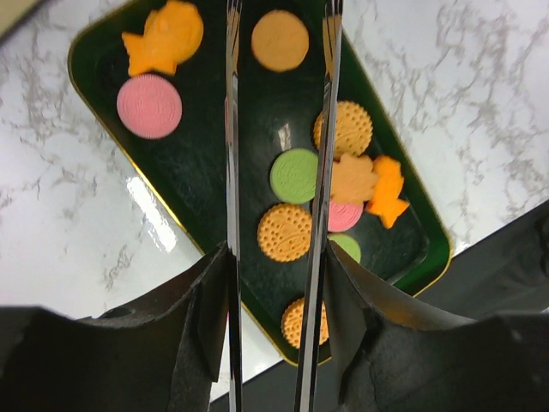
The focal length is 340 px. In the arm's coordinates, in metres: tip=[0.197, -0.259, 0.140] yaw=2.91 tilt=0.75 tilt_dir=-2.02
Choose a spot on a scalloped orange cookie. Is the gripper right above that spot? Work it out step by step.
Scalloped orange cookie: at (353, 176)
Spot straight below the gripper: (246, 207)
Offset right in the picture ≈ 0.083 m
Offset up in the picture ≈ 0.025 m
Picture right, in the arm's axes = (cos(yaw), sin(yaw)) = (cos(2.91), sin(2.91)) = (-0.973, 0.230)
Picture up, in the arm's axes = (-sin(yaw), cos(yaw)) = (-0.230, -0.973)
Move = offset right × picture right + offset up × picture up = 0.083 × (-0.973, 0.230) + 0.025 × (-0.230, -0.973) = (-0.087, -0.005) m
Goal = tip + move = (0.197, -0.259) + (-0.087, -0.005) = (0.110, -0.264) m
Length of the move = √((-0.087)² + (-0.005)²) = 0.087 m
Lined up (within 0.02 m)? 0.087 ≥ 0.02, so no
